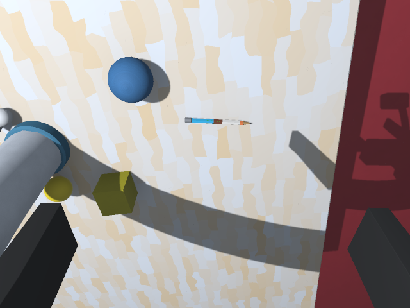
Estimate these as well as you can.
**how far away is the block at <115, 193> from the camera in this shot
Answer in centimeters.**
44.0 centimeters, roughly.

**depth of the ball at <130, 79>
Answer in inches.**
Roughly 13.2 inches from the viewpoint.

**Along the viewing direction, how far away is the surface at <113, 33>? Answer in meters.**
0.359 meters from the camera.

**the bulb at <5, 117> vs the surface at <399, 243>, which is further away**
The farther one is the bulb at <5, 117>.

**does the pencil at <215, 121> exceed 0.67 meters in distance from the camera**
No

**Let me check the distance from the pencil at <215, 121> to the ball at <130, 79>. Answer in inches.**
About 5.5 inches apart.

